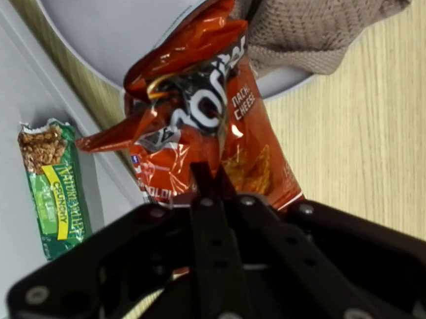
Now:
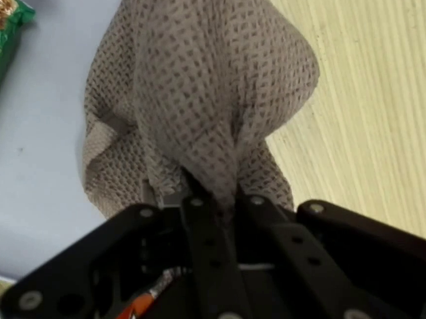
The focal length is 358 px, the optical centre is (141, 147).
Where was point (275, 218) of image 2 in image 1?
on the gripper
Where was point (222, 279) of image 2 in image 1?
on the gripper
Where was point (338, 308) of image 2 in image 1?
on the gripper
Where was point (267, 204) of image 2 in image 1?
on the gripper
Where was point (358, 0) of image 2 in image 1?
out of view
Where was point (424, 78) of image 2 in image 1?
out of view
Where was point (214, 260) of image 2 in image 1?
on the gripper
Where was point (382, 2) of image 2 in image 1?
out of view
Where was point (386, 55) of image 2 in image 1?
out of view
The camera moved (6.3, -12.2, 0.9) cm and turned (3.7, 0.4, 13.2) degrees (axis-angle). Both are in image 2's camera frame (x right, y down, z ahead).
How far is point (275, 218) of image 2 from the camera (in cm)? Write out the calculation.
Match in image 1: it moves with the camera, so can't triangulate
Estimated depth ≈ 11.3 cm
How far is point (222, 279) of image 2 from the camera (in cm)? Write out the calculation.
Match in image 1: it moves with the camera, so can't triangulate
Estimated depth ≈ 8.1 cm
